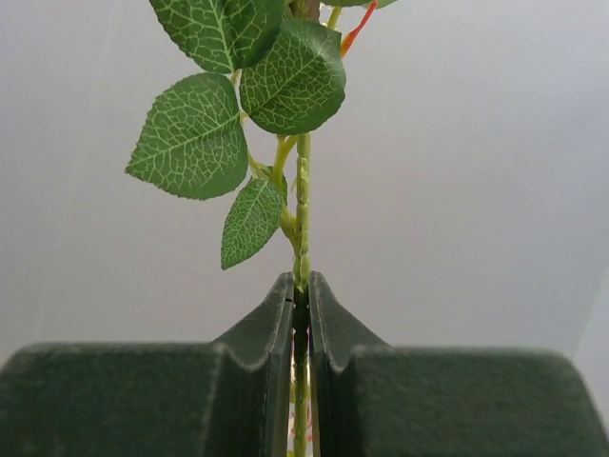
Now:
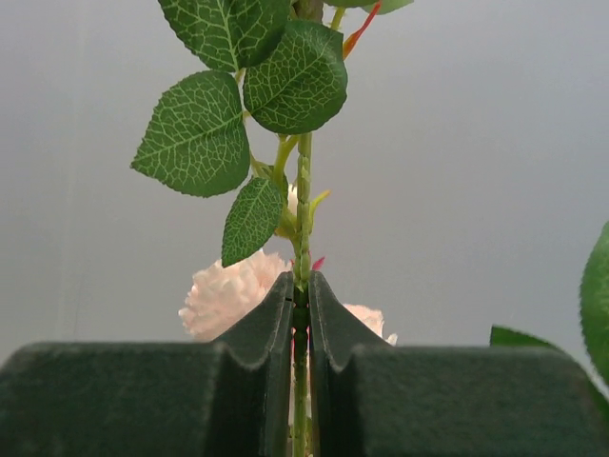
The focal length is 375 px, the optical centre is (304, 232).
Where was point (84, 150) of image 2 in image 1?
[76, 222]
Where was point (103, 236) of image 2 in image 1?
[83, 306]
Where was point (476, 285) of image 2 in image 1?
hidden
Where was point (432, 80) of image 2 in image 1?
[410, 204]
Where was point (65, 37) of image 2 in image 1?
[74, 116]
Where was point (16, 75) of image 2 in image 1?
[18, 143]
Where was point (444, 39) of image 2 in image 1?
[423, 171]
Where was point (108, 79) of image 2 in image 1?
[111, 160]
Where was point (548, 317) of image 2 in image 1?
hidden
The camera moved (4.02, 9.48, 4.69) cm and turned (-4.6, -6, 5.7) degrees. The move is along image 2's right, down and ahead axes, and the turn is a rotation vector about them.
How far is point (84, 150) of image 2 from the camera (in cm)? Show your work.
In image 1: (76, 222)
Lens distortion: small
Corrected for the turn = (76, 222) rotated by (4.6, 6, -5.7) degrees = (125, 213)
Shift in y = 213 − 150 = 63 px
Pixels from centre = 213 − 232 = -19 px
Depth = (focal length × move down − pixels from centre × move ahead) ÷ shift = (375 × 9.48 − (-19) × 4.69) ÷ 63 = (3555 − (-89.11)) ÷ 63 = 3644.11 ÷ 63 = 57.8 cm
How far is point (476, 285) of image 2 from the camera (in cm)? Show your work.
In image 1: hidden, so can't triangulate
Depth by eye ≈ 52.3 cm
